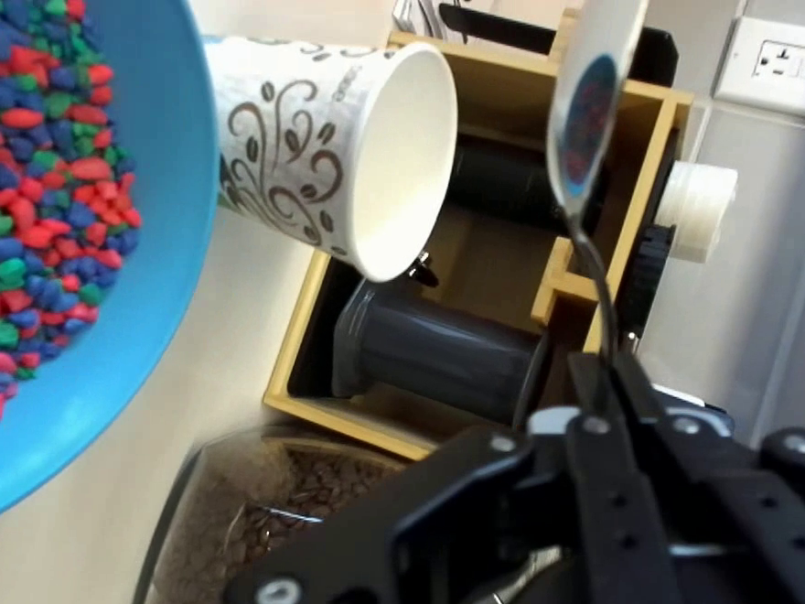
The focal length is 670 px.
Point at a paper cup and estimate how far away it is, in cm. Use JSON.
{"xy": [336, 113], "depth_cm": 22.0}
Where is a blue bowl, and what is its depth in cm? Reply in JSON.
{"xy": [10, 456], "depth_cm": 19.4}
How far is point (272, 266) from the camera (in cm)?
39.2
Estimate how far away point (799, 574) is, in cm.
8.1
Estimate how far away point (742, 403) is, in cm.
49.7
